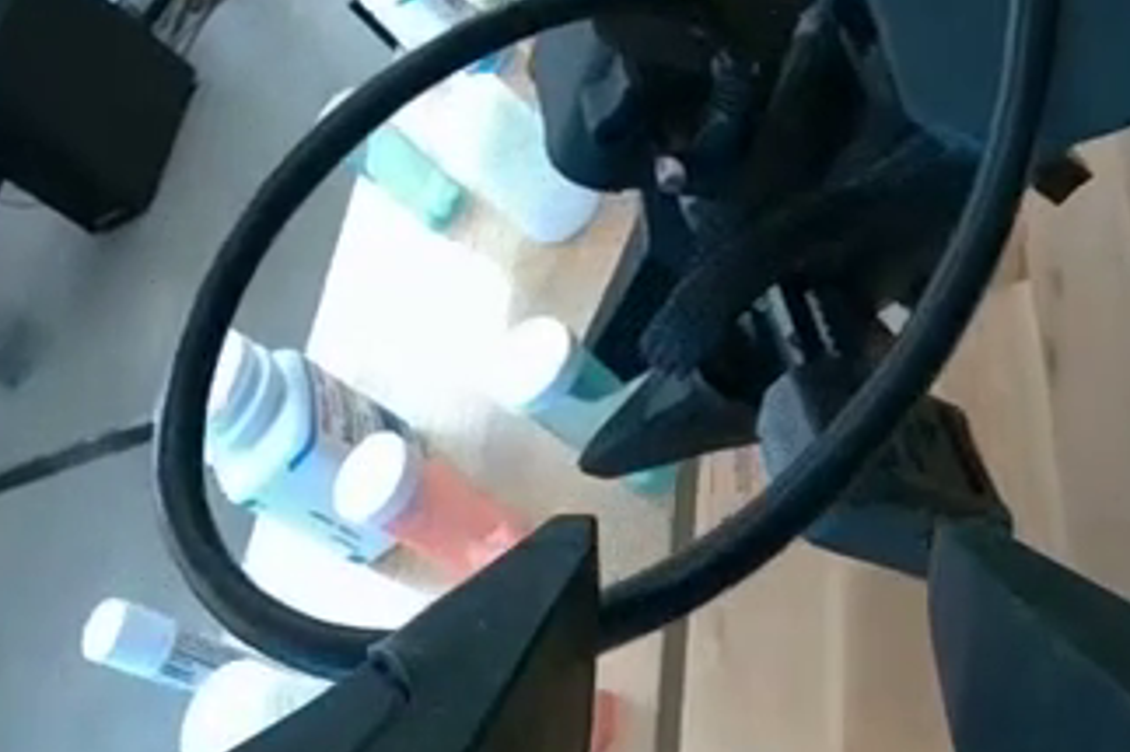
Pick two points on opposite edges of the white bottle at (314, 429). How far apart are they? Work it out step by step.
True size ≈ 4.6 cm
Endpoints: (274, 514), (337, 381)
Apparent size = √((337 − 274)² + (514 − 381)²) = 147 px
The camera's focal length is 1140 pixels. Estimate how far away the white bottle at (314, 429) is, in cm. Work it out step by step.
Depth = focal length × true size ÷ apparent size = 1140 × 4.6 ÷ 147 = 35.7 cm
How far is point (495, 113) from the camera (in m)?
0.388
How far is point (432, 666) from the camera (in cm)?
7.3
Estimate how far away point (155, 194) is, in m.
3.172
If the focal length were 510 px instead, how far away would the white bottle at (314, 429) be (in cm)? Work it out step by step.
Depth = focal length × true size ÷ apparent size = 510 × 4.6 ÷ 147 = 16.0 cm
